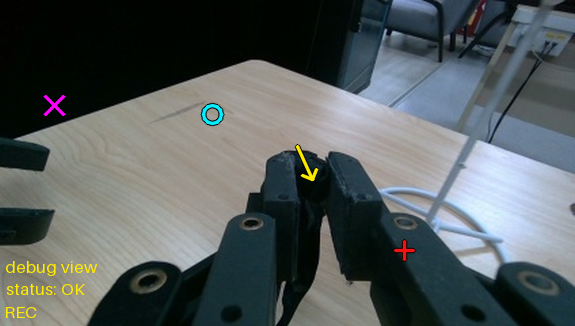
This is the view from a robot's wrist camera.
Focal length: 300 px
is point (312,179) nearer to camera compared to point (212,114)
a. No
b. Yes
b
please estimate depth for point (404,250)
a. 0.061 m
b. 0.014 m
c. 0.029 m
a
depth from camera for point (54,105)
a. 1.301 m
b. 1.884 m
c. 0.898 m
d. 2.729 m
c
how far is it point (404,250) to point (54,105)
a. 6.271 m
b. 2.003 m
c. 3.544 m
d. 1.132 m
d
